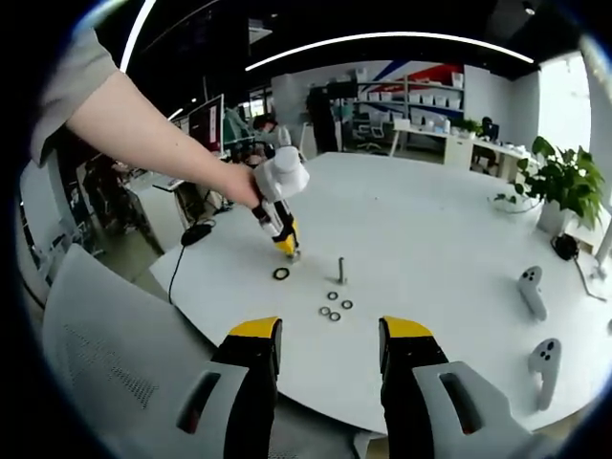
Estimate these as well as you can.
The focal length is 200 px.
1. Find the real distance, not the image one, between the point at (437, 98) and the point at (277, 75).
425cm.
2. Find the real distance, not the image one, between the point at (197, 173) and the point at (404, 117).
524cm.
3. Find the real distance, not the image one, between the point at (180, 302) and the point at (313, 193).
53cm.
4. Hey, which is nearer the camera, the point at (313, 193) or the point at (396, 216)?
The point at (396, 216).
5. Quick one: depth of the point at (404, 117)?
411cm.
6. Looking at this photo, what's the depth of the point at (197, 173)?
24cm.
